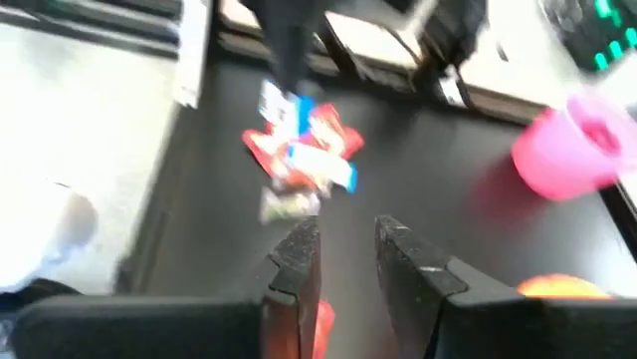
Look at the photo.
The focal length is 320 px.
### the camera and the surface at column 216, row 106 more than 1 m apart?
No.

### For the log: distance between the surface at column 216, row 106 and the surface at column 601, row 69 in meters? Roughly is fine.
3.6 m.

### Where along the depth axis is the surface at column 617, row 70, counting from the camera in meters? Roughly is fine.
2.9 m.

### Let me know the depth of the surface at column 619, row 39. (Unit: meters) Roughly is fine.
2.6 m.

### Depth-wise, which is further back, the surface at column 399, row 274 or the surface at column 592, row 64?
The surface at column 592, row 64.

### What's the 3D distance the surface at column 619, row 39 to the surface at column 592, row 64 in meters? Roughly is fine.
0.2 m.

### Can you estimate how far the surface at column 166, row 276 is from the surface at column 399, row 274 in meters? Roughly is fine.
0.3 m.

